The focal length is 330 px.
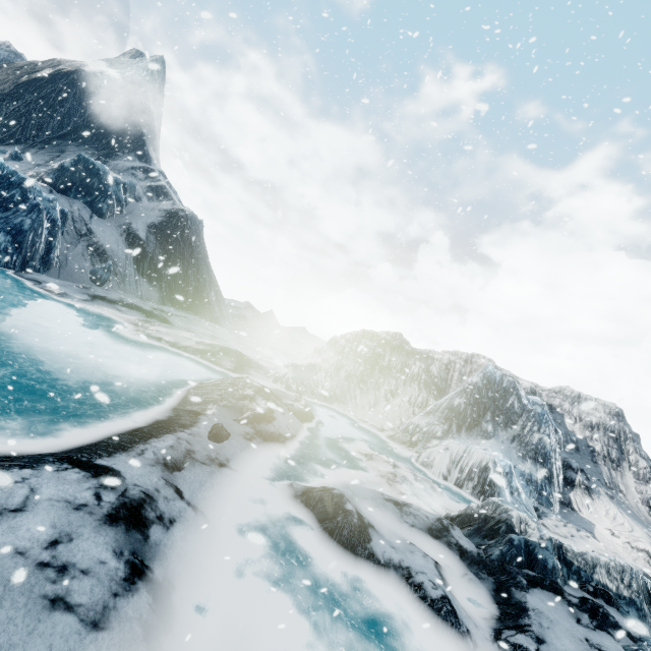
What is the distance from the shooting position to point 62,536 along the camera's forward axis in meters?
3.20

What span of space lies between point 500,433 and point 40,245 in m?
29.4

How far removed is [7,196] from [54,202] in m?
2.71

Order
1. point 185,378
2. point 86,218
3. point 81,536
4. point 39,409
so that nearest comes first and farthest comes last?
point 81,536 < point 39,409 < point 185,378 < point 86,218

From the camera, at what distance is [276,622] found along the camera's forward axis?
375 cm

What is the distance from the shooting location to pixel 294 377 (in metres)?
16.7

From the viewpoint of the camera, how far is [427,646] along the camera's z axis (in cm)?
429

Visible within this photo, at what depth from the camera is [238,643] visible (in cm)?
332

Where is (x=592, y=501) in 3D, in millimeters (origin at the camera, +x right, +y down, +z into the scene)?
(11100, 7336, 13531)

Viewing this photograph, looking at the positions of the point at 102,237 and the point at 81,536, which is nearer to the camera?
the point at 81,536

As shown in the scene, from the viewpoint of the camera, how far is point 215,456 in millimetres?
6402

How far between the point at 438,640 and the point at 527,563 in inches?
116

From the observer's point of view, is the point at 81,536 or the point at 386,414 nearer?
the point at 81,536

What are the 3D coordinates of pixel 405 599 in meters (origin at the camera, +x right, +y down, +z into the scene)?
(1.18, 4.05, 4.81)

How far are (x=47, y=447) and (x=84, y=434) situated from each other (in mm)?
757

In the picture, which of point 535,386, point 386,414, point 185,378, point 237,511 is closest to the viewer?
point 237,511

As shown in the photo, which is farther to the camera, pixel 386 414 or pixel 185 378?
pixel 386 414

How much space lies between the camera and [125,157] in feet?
127

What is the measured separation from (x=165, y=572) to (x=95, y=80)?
192 ft

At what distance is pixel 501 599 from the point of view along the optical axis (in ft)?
17.9

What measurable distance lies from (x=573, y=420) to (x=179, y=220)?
122 ft

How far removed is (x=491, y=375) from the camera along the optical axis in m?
18.2

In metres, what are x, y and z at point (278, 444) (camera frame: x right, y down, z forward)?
(-1.25, 3.13, 8.60)
